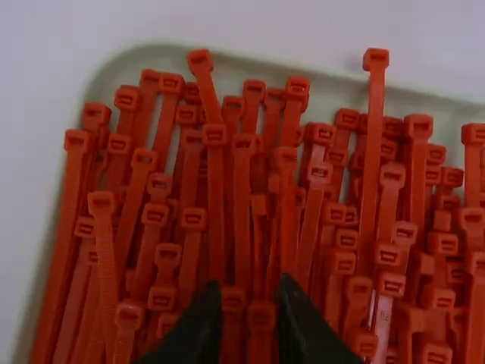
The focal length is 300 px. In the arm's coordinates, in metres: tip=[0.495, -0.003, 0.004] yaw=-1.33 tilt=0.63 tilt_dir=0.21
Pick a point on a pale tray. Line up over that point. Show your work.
Pale tray: pixel (122, 63)
Spot straight below the gripper: (249, 286)
Offset right in the picture: about -0.053 m
Offset up in the picture: about 0.090 m
Picture right, in the arm's axes = (cos(yaw), sin(yaw)) = (cos(-1.33), sin(-1.33)) = (0.238, -0.971)
Picture up, in the arm's axes = (-sin(yaw), cos(yaw)) = (0.971, 0.238)
Move = offset right * picture right + offset up * picture up = -0.053 * (0.238, -0.971) + 0.090 * (0.971, 0.238) = (0.075, 0.073) m
New position = tip + move = (0.495, -0.003) + (0.075, 0.073) = (0.570, 0.070) m
Length of the move = sqrt(0.075^2 + 0.073^2) = 0.105 m
Lined up before the move (within 0.02 m)? 0.105 >= 0.02, so no
